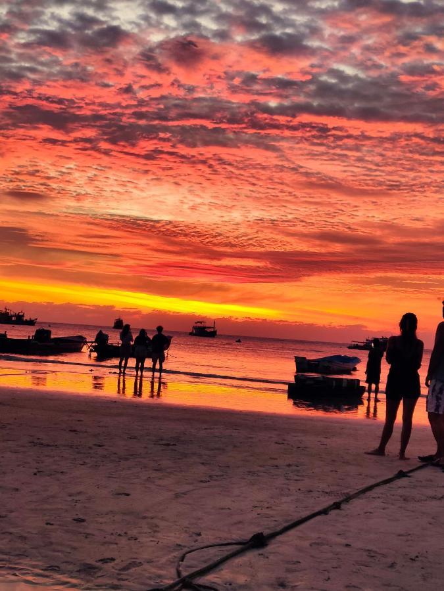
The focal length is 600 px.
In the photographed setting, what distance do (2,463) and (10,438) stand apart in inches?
80.3

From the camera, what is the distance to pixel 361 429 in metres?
14.6

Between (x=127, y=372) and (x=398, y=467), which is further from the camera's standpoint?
(x=127, y=372)

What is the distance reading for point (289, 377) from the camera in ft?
163

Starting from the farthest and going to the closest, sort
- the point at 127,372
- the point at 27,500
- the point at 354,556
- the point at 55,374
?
the point at 127,372 → the point at 55,374 → the point at 27,500 → the point at 354,556

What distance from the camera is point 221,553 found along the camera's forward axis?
192 inches

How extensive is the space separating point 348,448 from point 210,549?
6.43m

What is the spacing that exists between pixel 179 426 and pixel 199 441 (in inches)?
83.5

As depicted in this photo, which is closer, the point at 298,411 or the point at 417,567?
the point at 417,567

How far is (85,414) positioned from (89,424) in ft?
5.70

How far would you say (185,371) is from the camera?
3950cm

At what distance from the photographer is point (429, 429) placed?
15.3 meters

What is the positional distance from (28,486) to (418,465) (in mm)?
5748

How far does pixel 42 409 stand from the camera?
14023mm

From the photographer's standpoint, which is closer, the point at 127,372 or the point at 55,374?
the point at 55,374

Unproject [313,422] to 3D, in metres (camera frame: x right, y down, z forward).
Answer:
(2.34, 3.26, 15.49)

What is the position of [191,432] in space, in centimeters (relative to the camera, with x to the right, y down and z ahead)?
(-61, 271, 1195)

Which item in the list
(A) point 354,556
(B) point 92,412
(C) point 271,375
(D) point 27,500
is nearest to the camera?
(A) point 354,556

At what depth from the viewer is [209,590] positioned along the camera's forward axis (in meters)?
4.16

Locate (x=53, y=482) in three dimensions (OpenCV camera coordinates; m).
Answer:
(-1.92, 2.14, 6.90)

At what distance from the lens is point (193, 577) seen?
14.3ft

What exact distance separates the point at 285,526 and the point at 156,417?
345 inches

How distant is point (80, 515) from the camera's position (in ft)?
18.9
